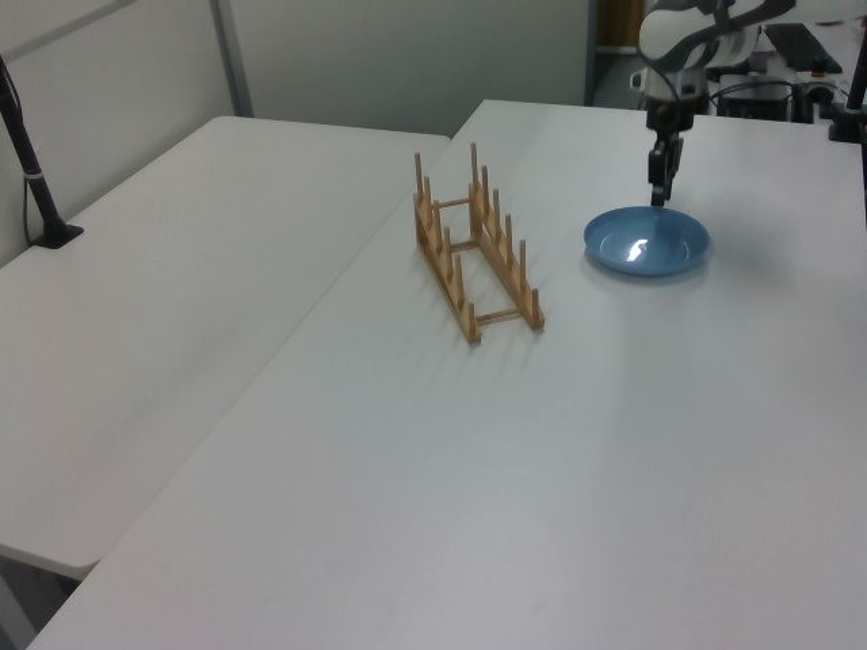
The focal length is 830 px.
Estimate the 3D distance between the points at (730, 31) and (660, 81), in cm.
22.1
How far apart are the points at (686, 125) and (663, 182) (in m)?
0.096
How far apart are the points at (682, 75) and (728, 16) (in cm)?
21.0
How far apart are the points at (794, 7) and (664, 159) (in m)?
0.337
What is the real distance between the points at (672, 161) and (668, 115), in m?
0.078
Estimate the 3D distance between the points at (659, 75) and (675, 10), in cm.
16.4
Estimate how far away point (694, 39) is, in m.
1.128
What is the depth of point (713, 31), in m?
1.101
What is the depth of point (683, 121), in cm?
132.4
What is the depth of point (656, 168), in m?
1.340
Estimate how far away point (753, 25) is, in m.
1.065
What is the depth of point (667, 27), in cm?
115.2
